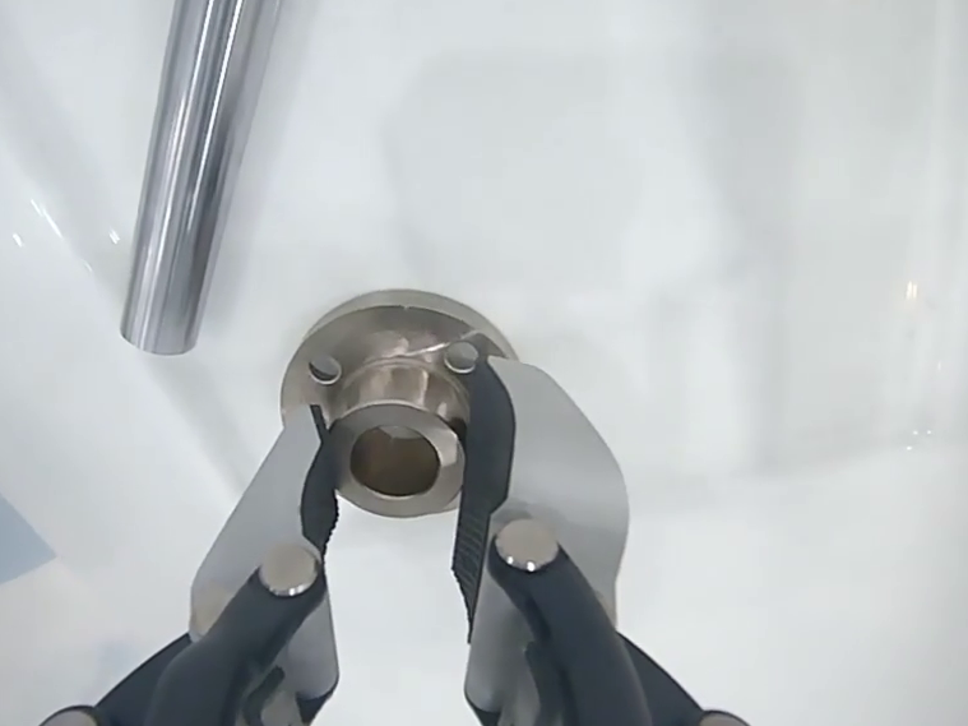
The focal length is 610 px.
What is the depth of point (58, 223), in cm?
13.8
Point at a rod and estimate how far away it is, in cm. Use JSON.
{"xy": [199, 92], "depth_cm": 11.2}
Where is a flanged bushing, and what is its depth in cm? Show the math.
Pixel: (390, 462)
Endpoints: (346, 496), (427, 294)
Apparent span = √((427 − 346)² + (496 − 294)²) = 218 px
True span ≈ 5.0 cm
Distance = focal length × true span ÷ apparent span = 610 × 5.0 ÷ 218 = 14.0 cm
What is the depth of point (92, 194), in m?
0.135
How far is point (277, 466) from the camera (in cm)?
11.0
